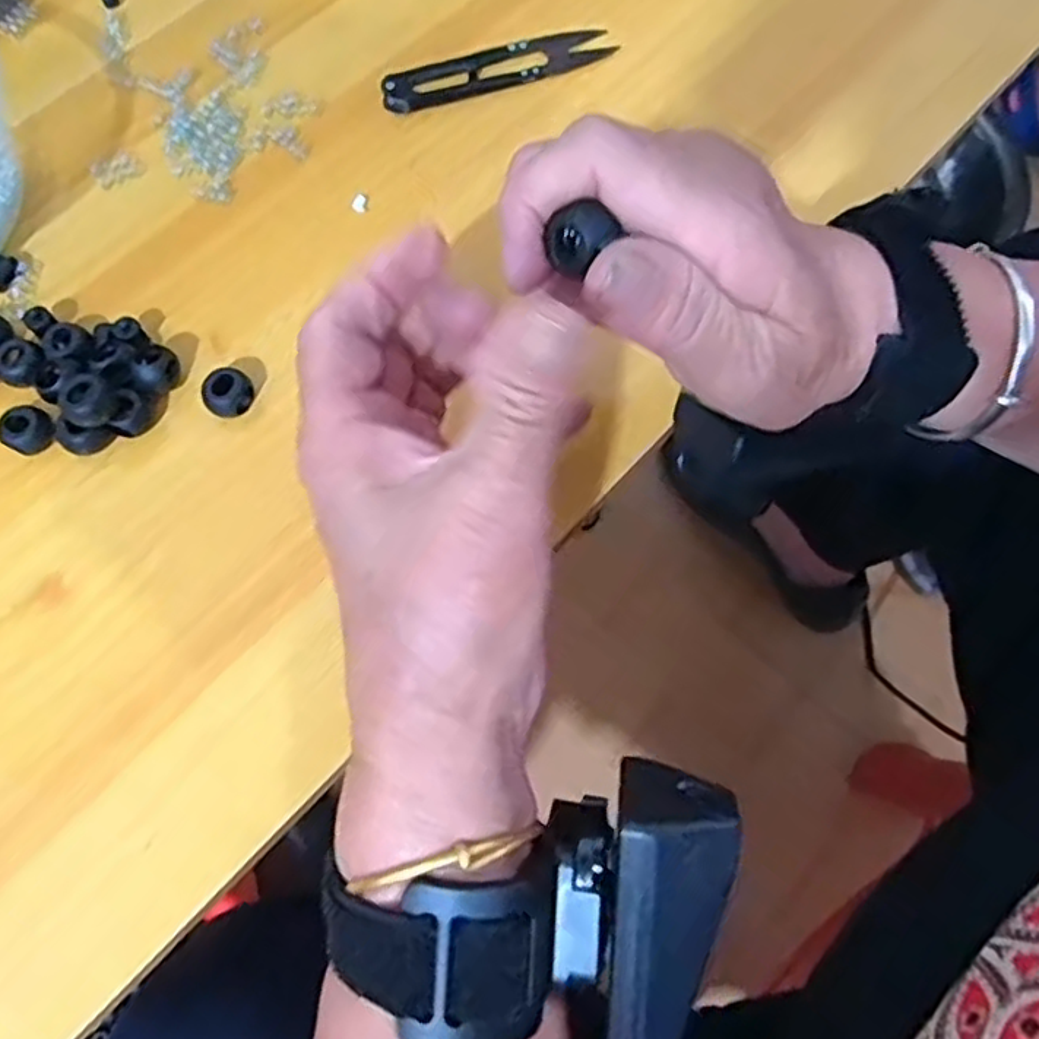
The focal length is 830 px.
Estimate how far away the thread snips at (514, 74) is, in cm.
34.8
